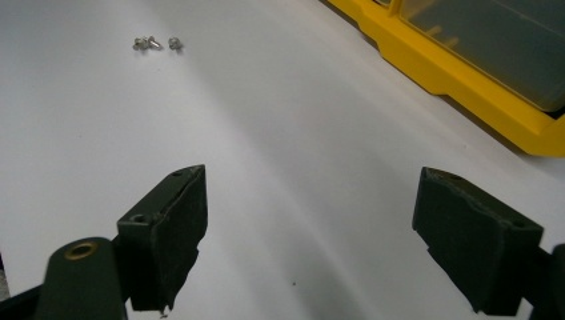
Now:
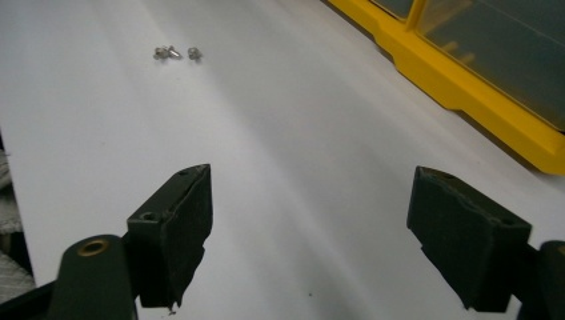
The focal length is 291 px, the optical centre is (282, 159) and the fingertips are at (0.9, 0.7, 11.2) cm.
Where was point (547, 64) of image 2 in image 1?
[530, 44]
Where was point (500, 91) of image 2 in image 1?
[485, 74]
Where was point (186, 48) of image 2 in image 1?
[167, 39]
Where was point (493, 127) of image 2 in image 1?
[478, 110]
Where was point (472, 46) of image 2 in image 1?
[456, 29]
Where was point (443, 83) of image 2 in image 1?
[428, 68]
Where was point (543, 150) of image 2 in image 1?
[527, 131]
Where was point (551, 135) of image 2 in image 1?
[535, 115]
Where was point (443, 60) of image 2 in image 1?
[428, 45]
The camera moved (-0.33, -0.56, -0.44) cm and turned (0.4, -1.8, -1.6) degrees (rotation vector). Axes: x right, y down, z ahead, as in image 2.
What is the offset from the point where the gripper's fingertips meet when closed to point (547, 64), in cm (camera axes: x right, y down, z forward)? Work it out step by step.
Same point in image 1: (530, 44)
Lens distortion: small
Corrected for the turn = (530, 44) rotated by (-0.4, 1.8, 1.6) degrees = (549, 50)
Shift in y = 50 - 64 = -14 px
Pixels from centre = 50 - 159 = -109 px
Depth = (focal length * move down - pixels from centre * move ahead) / shift = (291 * (-0.56) - (-109) * (-0.44)) / (-14) = (-162.96 - 47.96) / (-14) = -210.92 / (-14) = 15.1 cm
Right of the camera ~ 13.9 cm
Down from the camera ~ -5.0 cm
From the fingertips = (right, down, depth) - fingertips = (13.9, -5.0, 15.1) - (0.9, 0.7, 11.2) = (13.0, -5.7, 3.9) cm
Would the fingertips close on that exact spot? no
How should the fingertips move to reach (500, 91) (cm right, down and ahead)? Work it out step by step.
Same point in image 1: (485, 74)
Lens distortion: small
Corrected for the turn = (485, 74) rotated by (-0.4, 1.8, 1.6) degrees = (501, 80)
Shift in y = 80 - 91 = -11 px
Pixels from centre = 80 - 159 = -79 px
Depth = (focal length * move down - pixels from centre * move ahead) / shift = (291 * (-0.56) - (-79) * (-0.44)) / (-11) = (-162.96 - 34.76) / (-11) = -197.72 / (-11) = 18.0 cm
Right of the camera ~ 13.7 cm
Down from the camera ~ -4.3 cm
From the fingertips = (right, down, depth) - fingertips = (13.7, -4.3, 18.0) - (0.9, 0.7, 11.2) = (12.8, -5.0, 6.8) cm
Would the fingertips close on that exact spot? no
